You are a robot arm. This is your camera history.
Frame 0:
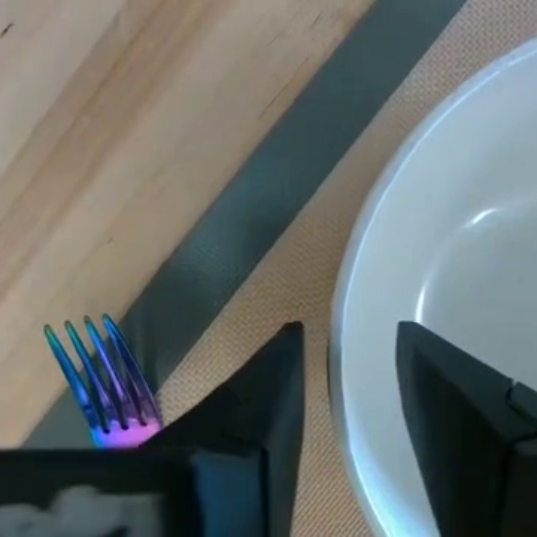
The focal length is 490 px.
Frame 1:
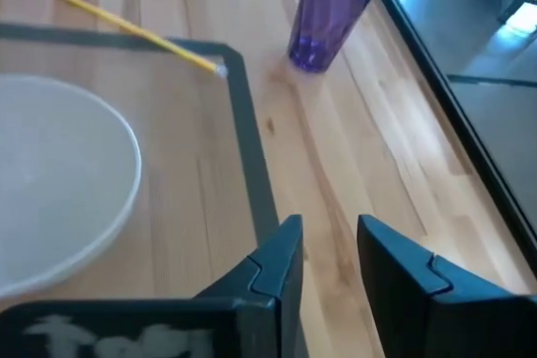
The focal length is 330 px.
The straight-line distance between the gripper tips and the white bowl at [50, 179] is 27 cm.
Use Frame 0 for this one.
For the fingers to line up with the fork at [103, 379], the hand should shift 8 cm left.
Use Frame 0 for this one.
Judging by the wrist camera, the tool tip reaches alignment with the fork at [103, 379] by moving down.
